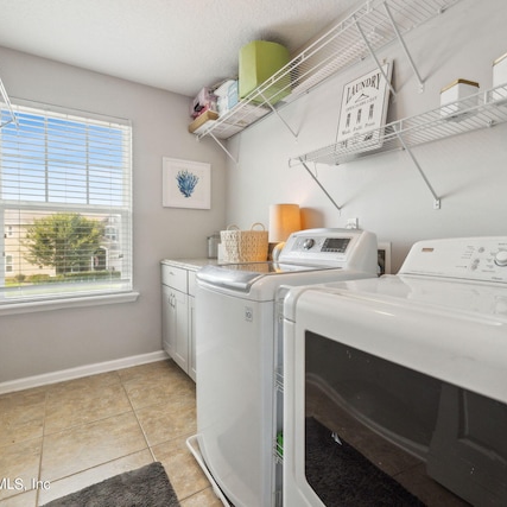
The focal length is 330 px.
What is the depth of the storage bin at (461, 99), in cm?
114.9
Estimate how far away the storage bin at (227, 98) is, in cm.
252.5
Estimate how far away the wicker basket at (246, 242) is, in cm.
214.8
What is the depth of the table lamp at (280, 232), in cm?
212.9
